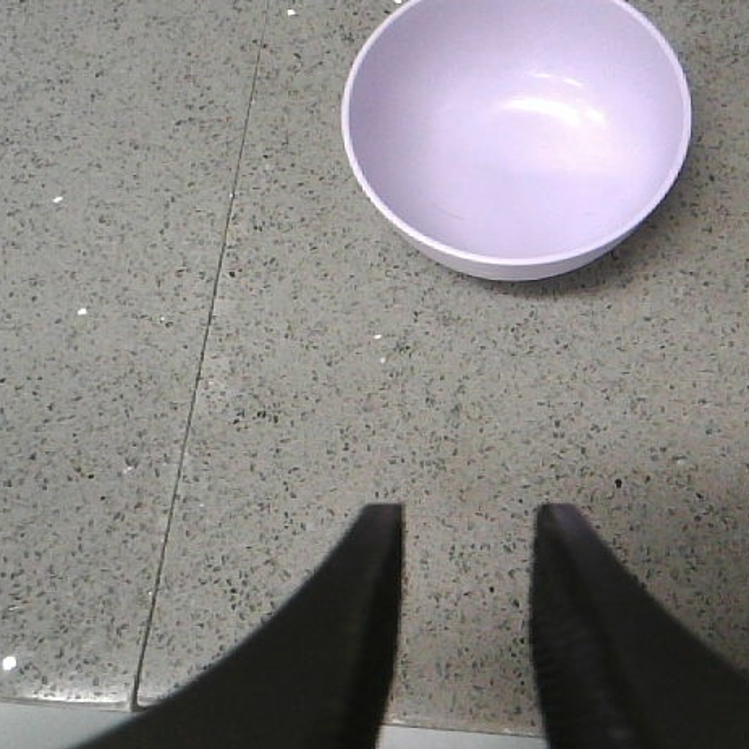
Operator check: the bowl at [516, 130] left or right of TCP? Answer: right
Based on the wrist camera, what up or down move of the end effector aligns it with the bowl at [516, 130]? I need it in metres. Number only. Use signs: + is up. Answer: 0.039
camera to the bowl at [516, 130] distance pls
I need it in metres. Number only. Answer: 0.361
